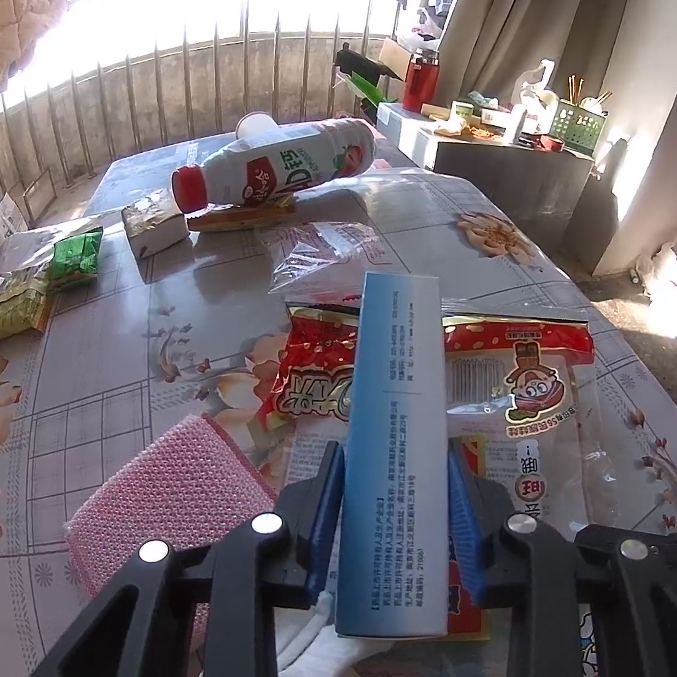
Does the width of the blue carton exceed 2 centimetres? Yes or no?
yes
